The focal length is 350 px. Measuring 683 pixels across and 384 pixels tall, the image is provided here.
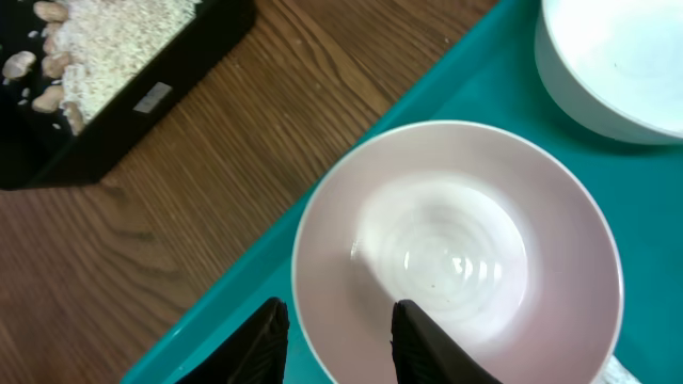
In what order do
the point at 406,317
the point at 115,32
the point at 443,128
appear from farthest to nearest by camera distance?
the point at 115,32 → the point at 443,128 → the point at 406,317

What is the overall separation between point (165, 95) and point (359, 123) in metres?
0.115

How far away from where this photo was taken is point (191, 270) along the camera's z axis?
0.679 ft

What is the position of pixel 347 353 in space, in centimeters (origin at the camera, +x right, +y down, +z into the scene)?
(0.4, 6.9, 14.7)

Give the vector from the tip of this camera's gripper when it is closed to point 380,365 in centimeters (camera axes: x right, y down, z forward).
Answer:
(1.9, 4.3, 5.8)

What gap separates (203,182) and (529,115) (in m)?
0.187

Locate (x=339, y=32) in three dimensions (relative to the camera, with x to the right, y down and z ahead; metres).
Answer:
(0.001, -0.093, 0.204)

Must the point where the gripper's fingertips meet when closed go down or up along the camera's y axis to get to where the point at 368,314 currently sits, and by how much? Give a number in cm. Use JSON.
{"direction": "down", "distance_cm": 2.4}

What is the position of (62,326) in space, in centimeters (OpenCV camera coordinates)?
(-17.7, 8.8, 22.0)

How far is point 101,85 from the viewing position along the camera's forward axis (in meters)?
0.221

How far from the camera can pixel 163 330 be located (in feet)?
0.678

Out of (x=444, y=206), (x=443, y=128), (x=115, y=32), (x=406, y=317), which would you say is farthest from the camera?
(x=115, y=32)

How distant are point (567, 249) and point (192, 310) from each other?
0.184 metres

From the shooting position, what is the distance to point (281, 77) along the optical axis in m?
0.208

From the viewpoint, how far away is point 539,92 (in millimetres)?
177

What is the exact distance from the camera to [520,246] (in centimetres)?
15.7

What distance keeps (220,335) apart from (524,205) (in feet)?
0.569

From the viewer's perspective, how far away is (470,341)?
0.159 m

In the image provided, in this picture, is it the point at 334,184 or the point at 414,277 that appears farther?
the point at 414,277

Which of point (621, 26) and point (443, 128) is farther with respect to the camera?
point (621, 26)

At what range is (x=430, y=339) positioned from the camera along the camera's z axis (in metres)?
0.067

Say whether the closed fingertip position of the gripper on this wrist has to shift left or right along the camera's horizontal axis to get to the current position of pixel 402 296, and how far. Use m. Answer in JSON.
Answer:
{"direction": "right", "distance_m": 0.031}

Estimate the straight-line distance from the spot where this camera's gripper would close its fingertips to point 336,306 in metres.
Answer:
0.062

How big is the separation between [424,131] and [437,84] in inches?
1.80

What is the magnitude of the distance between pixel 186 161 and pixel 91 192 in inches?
2.81

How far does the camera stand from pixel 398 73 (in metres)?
0.195

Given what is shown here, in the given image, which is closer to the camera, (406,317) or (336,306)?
(406,317)
